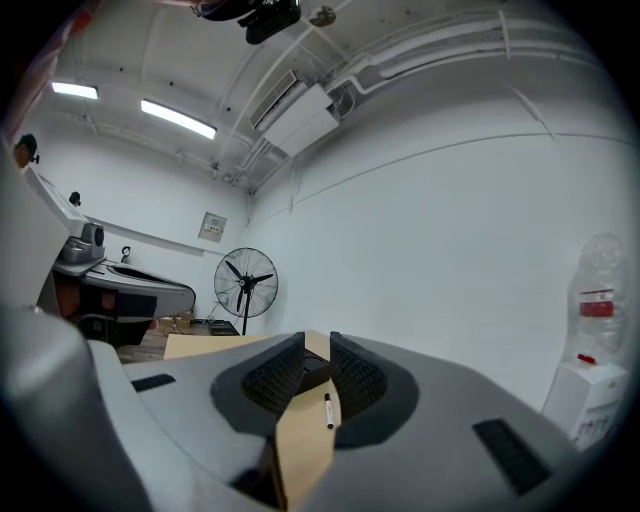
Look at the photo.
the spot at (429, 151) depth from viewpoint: 2.6 ft
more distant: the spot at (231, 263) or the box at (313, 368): the spot at (231, 263)
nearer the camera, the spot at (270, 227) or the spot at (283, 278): the spot at (283, 278)
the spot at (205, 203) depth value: 8.1 ft
